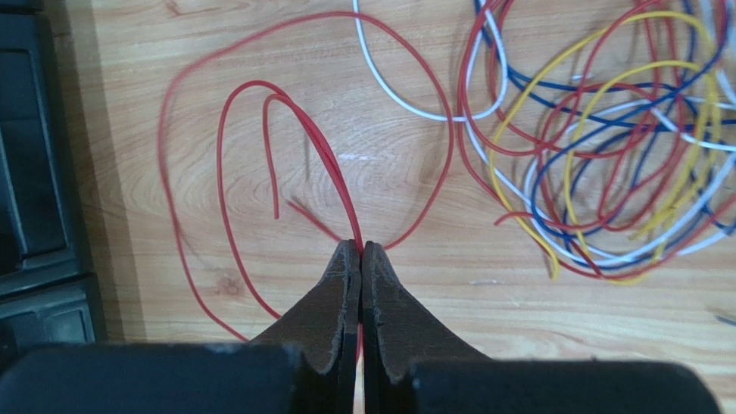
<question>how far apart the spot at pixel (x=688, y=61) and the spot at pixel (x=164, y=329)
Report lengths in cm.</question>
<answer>approx 28.7 centimeters</answer>
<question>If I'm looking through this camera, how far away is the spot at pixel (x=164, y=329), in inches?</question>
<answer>Maybe 10.9 inches.</answer>
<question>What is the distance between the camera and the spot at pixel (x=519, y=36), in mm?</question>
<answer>206 millimeters.</answer>
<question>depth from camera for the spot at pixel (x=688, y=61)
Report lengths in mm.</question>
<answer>Close to 198 millimeters.</answer>
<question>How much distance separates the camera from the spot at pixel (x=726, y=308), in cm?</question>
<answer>22.4 centimeters.</answer>
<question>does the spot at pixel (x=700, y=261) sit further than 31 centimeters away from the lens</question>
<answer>no</answer>
